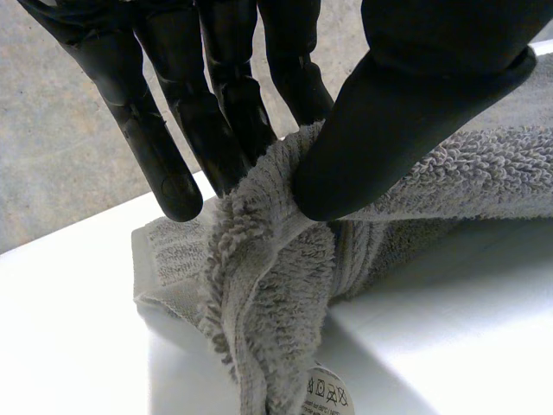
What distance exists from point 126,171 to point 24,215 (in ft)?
0.581

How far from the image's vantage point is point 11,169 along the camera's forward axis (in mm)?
541

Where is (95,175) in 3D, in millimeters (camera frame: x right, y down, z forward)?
(-317, -60, 587)

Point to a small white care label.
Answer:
(327, 394)

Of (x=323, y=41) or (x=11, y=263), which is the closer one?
(x=11, y=263)

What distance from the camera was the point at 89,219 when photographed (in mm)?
583

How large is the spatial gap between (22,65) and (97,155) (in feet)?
0.539

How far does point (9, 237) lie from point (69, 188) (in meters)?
0.123

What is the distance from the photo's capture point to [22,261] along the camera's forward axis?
0.488 m

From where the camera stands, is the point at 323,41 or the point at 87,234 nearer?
the point at 87,234

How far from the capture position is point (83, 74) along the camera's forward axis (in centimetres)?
54.6

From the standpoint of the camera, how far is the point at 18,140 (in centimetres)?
53.5

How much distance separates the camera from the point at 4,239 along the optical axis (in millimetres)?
559

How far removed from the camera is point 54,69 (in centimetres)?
53.0

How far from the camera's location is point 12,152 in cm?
53.6

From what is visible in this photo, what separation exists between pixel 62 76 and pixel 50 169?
0.151m

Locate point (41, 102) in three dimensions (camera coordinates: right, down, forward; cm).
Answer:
(-37.4, -17.2, 53.4)
